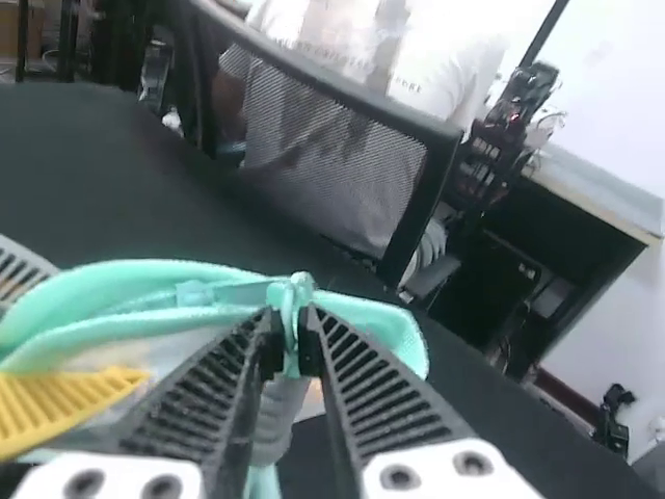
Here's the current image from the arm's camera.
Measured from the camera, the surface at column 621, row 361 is 1502 millimetres away.
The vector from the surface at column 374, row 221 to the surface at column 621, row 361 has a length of 1265 millimetres.
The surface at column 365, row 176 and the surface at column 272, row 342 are 551 millimetres apart.
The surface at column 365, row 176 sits 651 millimetres from the camera.
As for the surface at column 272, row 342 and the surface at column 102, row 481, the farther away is the surface at column 272, row 342.
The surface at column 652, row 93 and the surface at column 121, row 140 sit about 1461 millimetres from each other.
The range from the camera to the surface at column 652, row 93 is 1362 millimetres.
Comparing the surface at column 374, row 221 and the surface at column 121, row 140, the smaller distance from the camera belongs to the surface at column 121, row 140.
